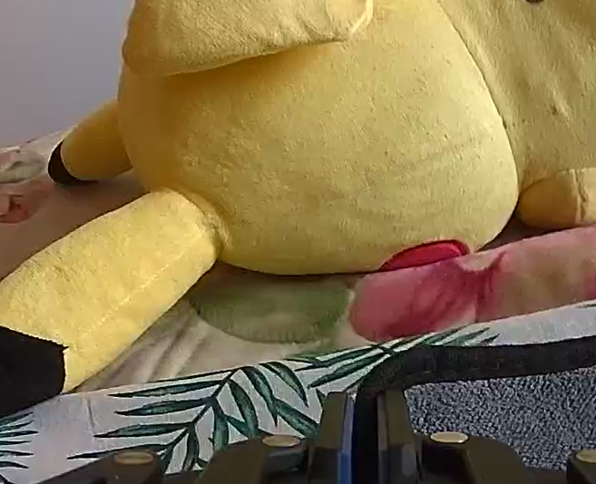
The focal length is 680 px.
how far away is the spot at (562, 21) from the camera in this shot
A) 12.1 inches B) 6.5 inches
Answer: A
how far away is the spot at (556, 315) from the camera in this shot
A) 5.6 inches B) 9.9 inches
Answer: B
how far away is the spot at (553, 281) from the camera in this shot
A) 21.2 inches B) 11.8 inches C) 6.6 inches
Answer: B
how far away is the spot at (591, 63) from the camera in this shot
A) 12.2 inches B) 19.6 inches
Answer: A
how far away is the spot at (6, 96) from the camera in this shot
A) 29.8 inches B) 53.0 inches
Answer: B
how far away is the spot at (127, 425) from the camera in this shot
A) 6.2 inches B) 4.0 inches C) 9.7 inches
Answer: C
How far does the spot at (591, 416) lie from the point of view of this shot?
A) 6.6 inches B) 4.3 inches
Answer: A
